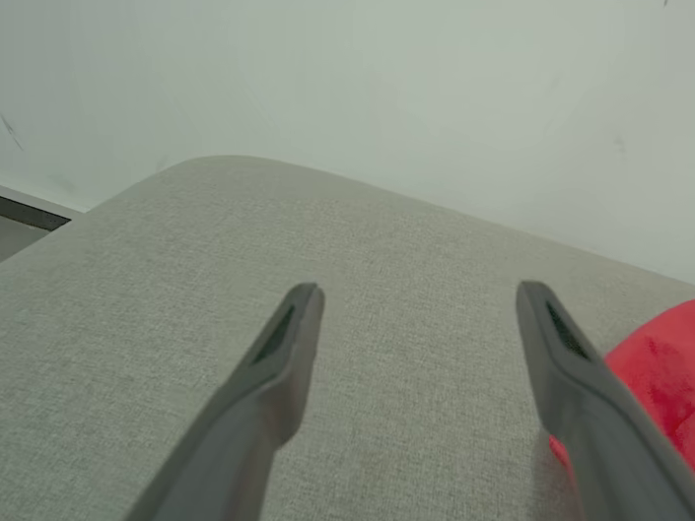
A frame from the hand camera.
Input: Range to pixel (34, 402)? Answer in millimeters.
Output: Close to 226 mm.
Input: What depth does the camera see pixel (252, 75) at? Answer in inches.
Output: Depth: 26.4 in.
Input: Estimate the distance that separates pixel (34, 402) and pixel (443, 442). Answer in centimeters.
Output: Just about 18.5 cm.
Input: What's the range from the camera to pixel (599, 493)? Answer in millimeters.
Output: Around 62 mm.
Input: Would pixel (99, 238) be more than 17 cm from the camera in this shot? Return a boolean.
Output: True
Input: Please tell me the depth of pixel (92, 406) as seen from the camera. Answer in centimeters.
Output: 22.7 cm, roughly.
